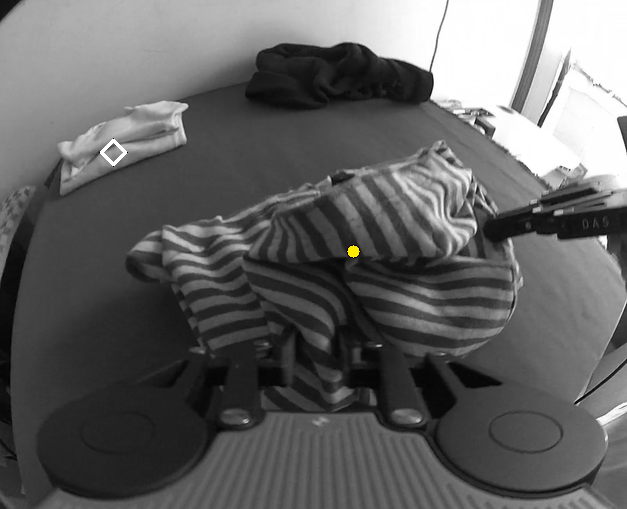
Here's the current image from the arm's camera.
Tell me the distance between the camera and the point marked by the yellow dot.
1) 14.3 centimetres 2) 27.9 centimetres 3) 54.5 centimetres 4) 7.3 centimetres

1) 14.3 centimetres

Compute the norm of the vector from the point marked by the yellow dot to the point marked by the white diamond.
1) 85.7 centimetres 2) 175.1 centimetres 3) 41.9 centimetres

3) 41.9 centimetres

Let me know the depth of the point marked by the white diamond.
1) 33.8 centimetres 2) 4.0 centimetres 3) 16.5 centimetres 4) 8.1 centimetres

1) 33.8 centimetres

